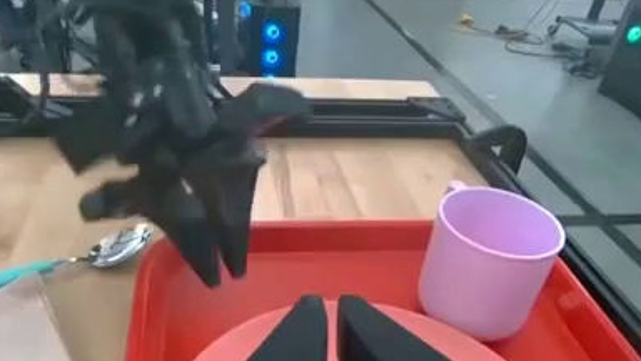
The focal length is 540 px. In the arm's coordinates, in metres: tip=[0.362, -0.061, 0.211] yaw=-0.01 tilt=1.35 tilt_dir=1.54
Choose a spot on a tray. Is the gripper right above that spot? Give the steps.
Tray: pixel (329, 259)
Going straight down, the gripper lands: below the picture
Gap right in the picture ≈ 0.042 m
Gap up in the picture ≈ 0.303 m
Picture right, in the arm's axes = (cos(yaw), sin(yaw)) = (cos(-0.01), sin(-0.01)) = (1.000, -0.010)
Picture up, in the arm's axes = (-sin(yaw), cos(yaw)) = (0.010, 1.000)
Move = gap right × picture right + gap up × picture up = 0.042 × (1.000, -0.010) + 0.303 × (0.010, 1.000) = (0.045, 0.303) m
New position = tip + move = (0.362, -0.061) + (0.045, 0.303) = (0.407, 0.242) m
Length of the move = √(0.045² + 0.303²) = 0.306 m
Lined up (within 0.02 m)? 0.306 ≥ 0.02, so no
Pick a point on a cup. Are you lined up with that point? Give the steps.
Cup: pixel (481, 289)
Going straight down, the gripper lands: below the picture
Gap right in the picture ≈ 0.139 m
Gap up in the picture ≈ 0.216 m
Picture right, in the arm's axes = (cos(yaw), sin(yaw)) = (cos(-0.01), sin(-0.01)) = (1.000, -0.010)
Picture up, in the arm's axes = (-sin(yaw), cos(yaw)) = (0.010, 1.000)
Move = gap right × picture right + gap up × picture up = 0.139 × (1.000, -0.010) + 0.216 × (0.010, 1.000) = (0.141, 0.215) m
New position = tip + move = (0.362, -0.061) + (0.141, 0.215) = (0.503, 0.154) m
Length of the move = √(0.141² + 0.215²) = 0.257 m
Lined up (within 0.02 m)? 0.257 ≥ 0.02, so no
